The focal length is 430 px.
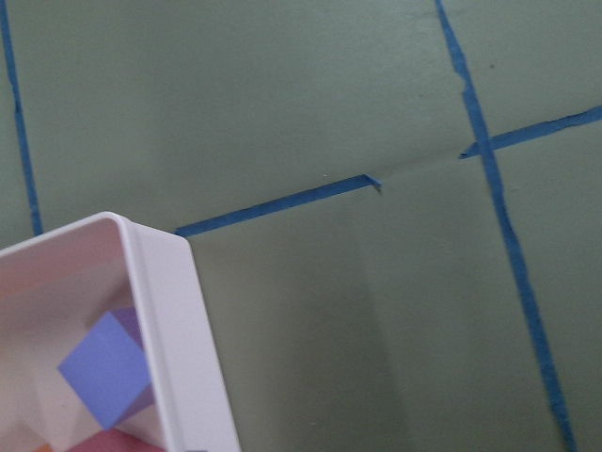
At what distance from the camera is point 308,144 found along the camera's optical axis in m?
0.357

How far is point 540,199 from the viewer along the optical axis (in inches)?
12.47

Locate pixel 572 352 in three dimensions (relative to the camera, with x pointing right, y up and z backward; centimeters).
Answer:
(19.0, -9.0, -30.6)

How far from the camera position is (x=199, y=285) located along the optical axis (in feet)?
1.204

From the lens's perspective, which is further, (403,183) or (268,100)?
(268,100)

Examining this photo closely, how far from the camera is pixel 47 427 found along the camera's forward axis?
0.388 m

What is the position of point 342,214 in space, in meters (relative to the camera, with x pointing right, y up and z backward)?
(0.033, 0.008, -0.347)

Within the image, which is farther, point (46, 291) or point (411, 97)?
point (46, 291)

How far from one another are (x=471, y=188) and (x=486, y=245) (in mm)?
44

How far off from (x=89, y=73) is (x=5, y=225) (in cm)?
16.7

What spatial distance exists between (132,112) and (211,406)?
263 millimetres

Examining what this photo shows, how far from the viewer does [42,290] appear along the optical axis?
1.312 ft

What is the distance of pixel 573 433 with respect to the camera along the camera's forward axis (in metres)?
0.302

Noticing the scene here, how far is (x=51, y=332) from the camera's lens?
39.5 cm

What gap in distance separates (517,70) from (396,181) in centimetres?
12.1

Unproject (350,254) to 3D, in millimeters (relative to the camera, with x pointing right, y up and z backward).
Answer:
(38, -24, -344)

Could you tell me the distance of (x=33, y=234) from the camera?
0.410 metres

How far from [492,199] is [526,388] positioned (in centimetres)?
13.8

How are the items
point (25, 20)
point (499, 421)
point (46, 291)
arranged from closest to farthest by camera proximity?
point (499, 421), point (46, 291), point (25, 20)

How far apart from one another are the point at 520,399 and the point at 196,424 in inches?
9.00

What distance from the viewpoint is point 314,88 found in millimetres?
360

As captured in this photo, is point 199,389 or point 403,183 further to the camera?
point 403,183

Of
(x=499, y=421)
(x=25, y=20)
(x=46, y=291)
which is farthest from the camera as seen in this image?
(x=25, y=20)
